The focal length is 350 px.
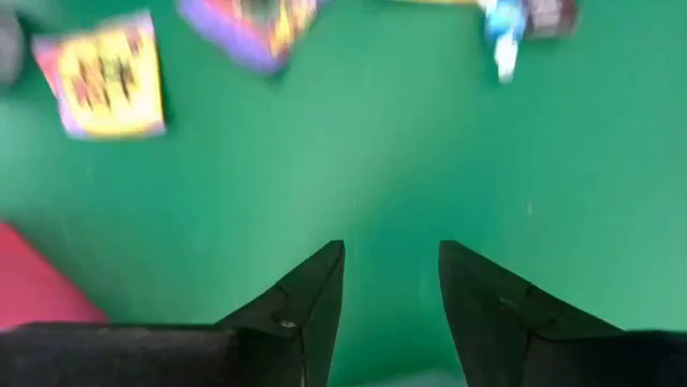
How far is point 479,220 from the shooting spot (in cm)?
20.1

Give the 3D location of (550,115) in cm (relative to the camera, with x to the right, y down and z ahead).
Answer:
(11.6, -4.6, 19.6)

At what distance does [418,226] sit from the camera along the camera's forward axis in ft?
0.671

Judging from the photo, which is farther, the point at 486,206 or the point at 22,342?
the point at 486,206

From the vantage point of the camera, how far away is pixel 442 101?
0.668 ft

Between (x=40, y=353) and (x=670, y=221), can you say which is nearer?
(x=40, y=353)

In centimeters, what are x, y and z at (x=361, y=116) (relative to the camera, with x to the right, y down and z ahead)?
(0.9, -4.8, 20.9)

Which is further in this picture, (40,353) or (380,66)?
(380,66)

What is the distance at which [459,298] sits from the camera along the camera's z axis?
0.086 meters

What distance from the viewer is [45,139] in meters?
0.234

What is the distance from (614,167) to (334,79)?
168mm

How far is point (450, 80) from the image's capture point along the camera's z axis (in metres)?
0.203

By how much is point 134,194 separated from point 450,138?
204 mm

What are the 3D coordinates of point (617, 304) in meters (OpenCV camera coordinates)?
(0.151, 0.060, 0.191)

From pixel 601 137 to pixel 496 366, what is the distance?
0.593ft

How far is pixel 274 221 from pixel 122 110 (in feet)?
0.382

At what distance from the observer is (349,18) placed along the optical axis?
0.211m

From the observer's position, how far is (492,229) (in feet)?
0.655

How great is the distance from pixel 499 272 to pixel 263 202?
0.161 m

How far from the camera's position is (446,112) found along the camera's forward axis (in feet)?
0.667

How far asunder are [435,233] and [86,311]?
22.6cm
